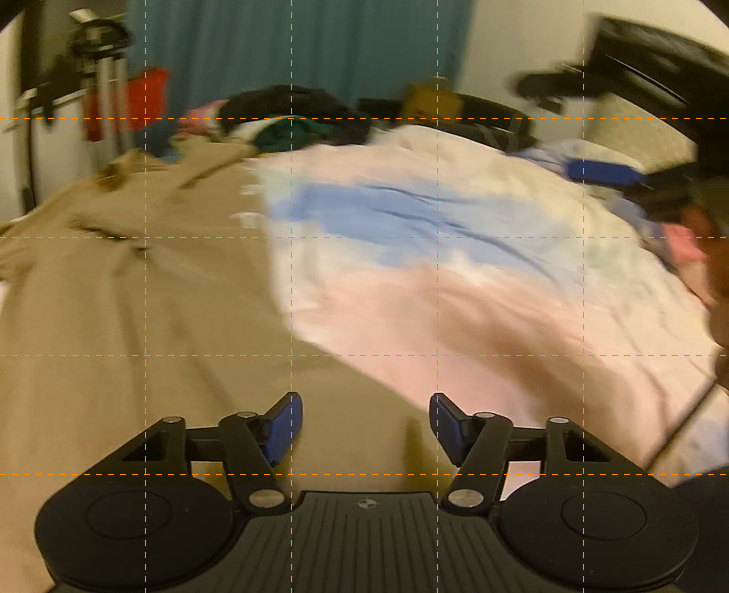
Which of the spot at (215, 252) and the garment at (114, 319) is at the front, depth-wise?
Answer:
The garment at (114, 319) is nearer.
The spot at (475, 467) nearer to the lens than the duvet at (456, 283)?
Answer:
yes
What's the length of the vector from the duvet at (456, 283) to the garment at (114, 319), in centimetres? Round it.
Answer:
33 cm or so.
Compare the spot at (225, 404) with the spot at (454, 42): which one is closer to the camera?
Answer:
The spot at (225, 404) sits closer.
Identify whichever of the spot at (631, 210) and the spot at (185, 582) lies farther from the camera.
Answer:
The spot at (631, 210) is further.
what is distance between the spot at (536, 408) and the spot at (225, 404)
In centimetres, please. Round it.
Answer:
Best guess: 22 cm.
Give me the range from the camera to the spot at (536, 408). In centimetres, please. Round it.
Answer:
Around 24 cm.
